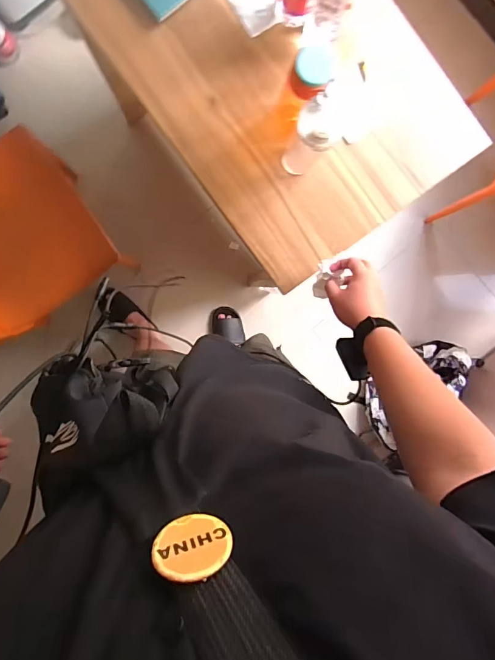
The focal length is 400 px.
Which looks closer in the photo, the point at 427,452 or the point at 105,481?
the point at 105,481

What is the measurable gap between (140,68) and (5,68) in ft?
3.611

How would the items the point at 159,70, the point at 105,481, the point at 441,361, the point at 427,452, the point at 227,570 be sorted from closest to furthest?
the point at 227,570 → the point at 105,481 → the point at 427,452 → the point at 159,70 → the point at 441,361

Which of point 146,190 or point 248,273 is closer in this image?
point 146,190

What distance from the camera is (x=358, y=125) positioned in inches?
30.13

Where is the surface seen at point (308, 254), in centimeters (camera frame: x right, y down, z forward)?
(11.3, -15.1, 77.7)

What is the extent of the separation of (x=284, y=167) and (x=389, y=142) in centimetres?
20.9

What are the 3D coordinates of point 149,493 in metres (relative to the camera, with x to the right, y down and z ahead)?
(-0.067, 0.106, 0.268)

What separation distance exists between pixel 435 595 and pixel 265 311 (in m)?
1.369

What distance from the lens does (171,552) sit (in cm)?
21.9

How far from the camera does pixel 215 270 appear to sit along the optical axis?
1.511 m

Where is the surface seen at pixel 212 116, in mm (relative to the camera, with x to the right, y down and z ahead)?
(-69, -412, 732)

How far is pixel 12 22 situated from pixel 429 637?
1.882 metres

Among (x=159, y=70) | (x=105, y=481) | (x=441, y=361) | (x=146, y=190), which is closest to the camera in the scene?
(x=105, y=481)

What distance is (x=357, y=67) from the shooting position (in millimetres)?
736

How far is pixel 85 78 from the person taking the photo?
1.545m

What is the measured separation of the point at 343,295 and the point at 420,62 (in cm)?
47.9

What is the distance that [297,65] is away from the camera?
0.557 m

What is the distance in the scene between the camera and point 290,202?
2.528ft

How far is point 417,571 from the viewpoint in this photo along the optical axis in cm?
20.4

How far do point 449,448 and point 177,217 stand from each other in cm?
120.9

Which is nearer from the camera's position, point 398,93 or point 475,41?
point 398,93

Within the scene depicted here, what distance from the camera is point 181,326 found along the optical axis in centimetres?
152.7
